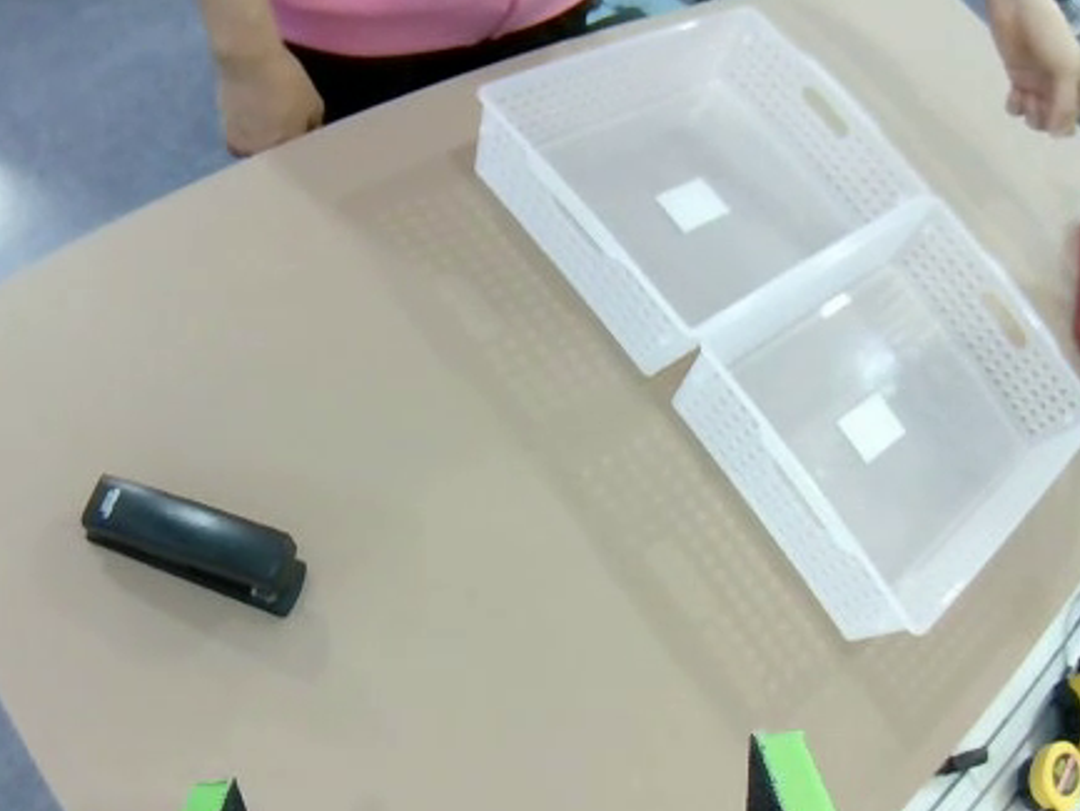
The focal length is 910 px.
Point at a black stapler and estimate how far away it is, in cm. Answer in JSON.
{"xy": [235, 557], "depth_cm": 43.2}
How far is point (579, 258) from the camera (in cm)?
54.9
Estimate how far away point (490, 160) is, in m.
0.572
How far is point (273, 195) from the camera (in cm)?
56.8
